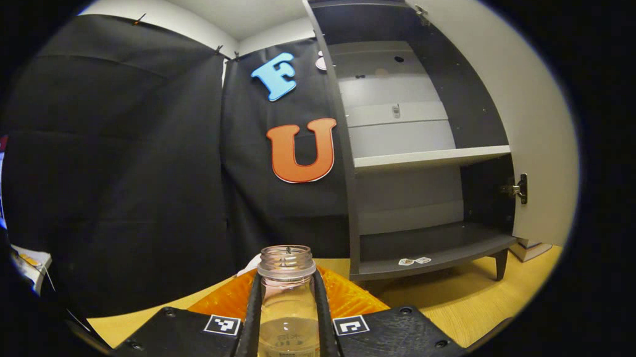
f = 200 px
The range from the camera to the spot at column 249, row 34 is 1404 millimeters.
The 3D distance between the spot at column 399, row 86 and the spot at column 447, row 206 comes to 447 millimeters.
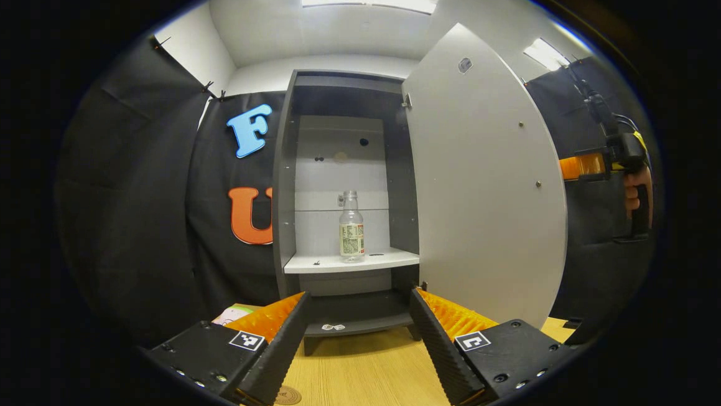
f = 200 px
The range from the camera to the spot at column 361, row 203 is 715 millimeters.
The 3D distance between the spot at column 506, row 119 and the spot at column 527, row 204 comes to 146 millimeters.
